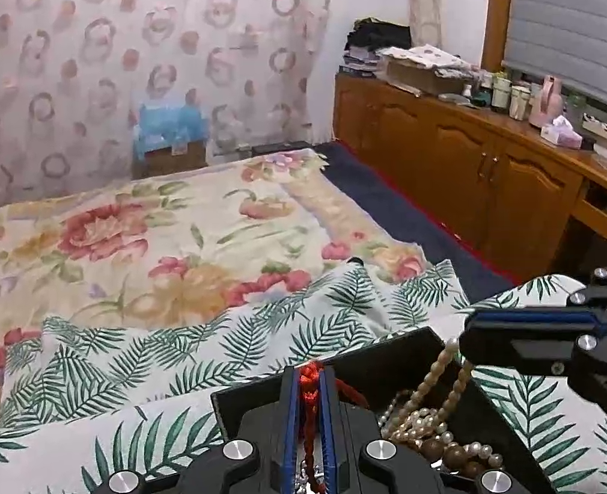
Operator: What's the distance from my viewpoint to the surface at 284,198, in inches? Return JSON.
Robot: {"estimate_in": 42.8}
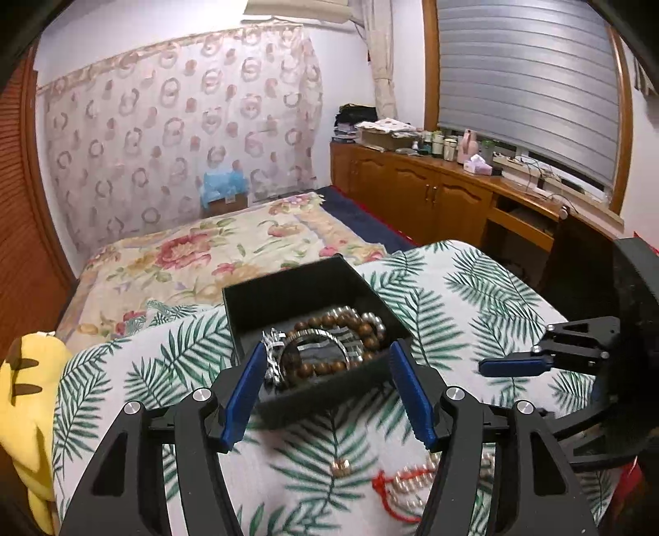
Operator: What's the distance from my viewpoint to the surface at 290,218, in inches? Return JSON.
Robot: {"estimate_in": 47.1}
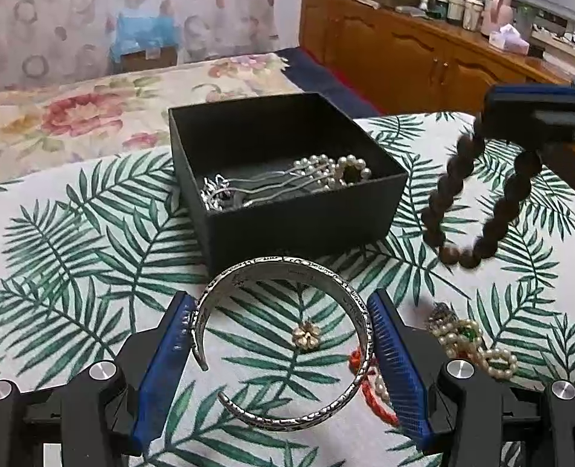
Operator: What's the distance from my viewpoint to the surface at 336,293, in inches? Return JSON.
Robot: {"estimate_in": 5.1}
